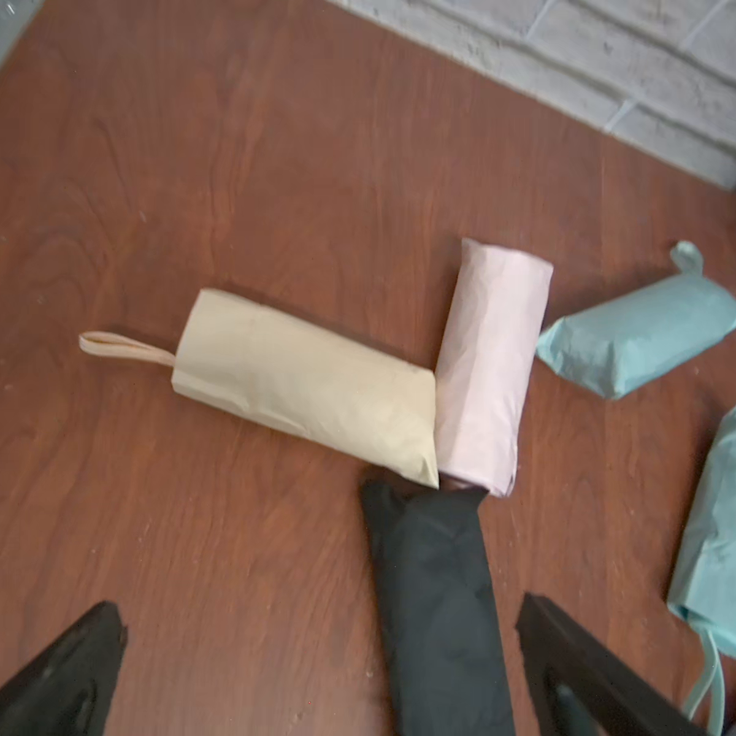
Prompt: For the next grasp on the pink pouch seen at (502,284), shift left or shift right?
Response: Right

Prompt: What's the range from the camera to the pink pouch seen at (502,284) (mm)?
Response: ~292 millimetres

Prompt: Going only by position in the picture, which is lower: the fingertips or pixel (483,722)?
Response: Pixel (483,722)

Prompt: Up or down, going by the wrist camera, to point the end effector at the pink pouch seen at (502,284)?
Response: Up

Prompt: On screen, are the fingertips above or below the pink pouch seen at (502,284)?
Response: Below

